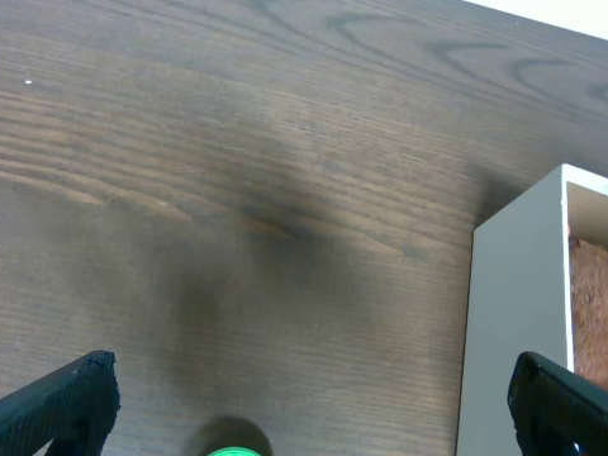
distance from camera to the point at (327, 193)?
Depth: 332 mm.

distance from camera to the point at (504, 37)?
Depth: 475 mm.

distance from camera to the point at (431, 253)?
Depth: 328 mm.

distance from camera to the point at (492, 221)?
Depth: 317 mm.

